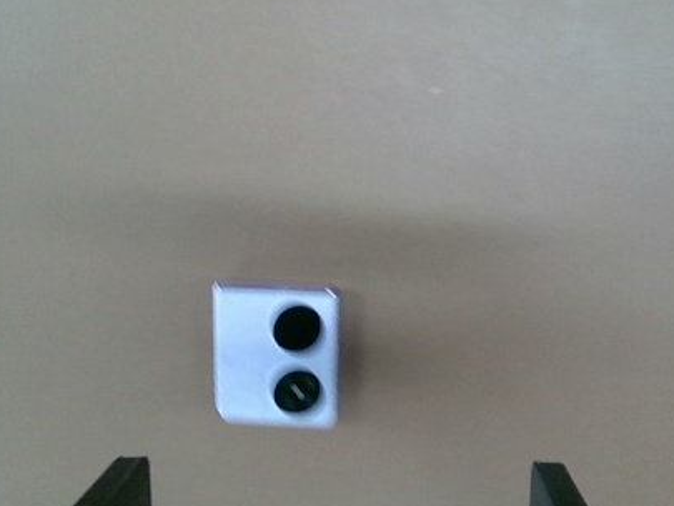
(1) Work out how far the point at (613, 297) is from the camera's viewpoint. Answer in centimeters. No need to be exact. Say it as you would aloud.
Solution: Thirty-seven centimetres
(2) Estimate the camera's range to the point at (247, 260). Answer in centimeters. No need to be exact. Say it as you would aloud.
Solution: Forty centimetres
(3) Identify the one closer to the camera: the point at (137, 167) or the point at (631, 5).
Solution: The point at (631, 5)
(4) Along the viewing direction, how far away is the point at (664, 292)? Answer in centimeters. No need to be exact. Say it as you would aloud.
Solution: Thirty-seven centimetres
(5) Can you estimate how far the point at (137, 167) is from the point at (579, 468)? Answer in centimeters. No need to be exact. Say it as you would aloud.
Solution: Thirty-three centimetres
